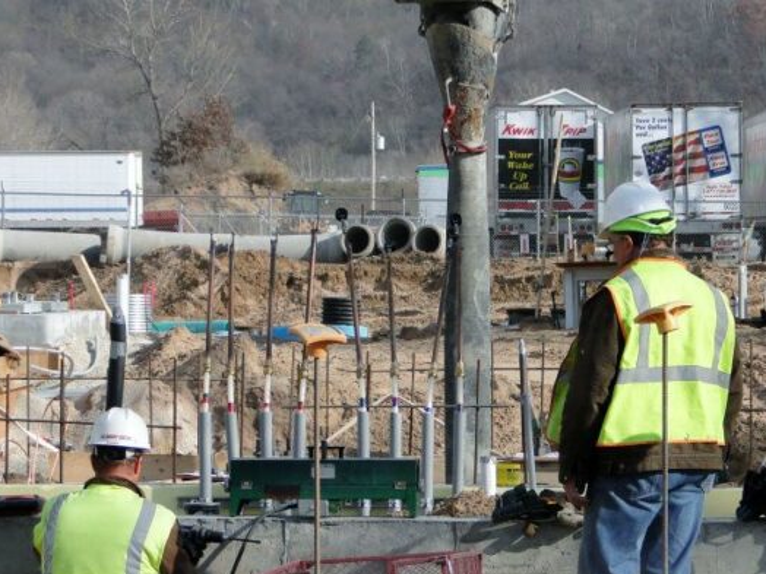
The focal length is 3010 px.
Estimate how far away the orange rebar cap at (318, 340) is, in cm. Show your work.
Edge pixels: (290, 327), (347, 341)
Physical size ~ 22.5 cm
Apparent size = sqrt((347 - 290)**2 + (341 - 327)**2) = 59 px
Depth = focal length * physical size / apparent size = 3010 * 22.5 / 59 = 1147.9 cm
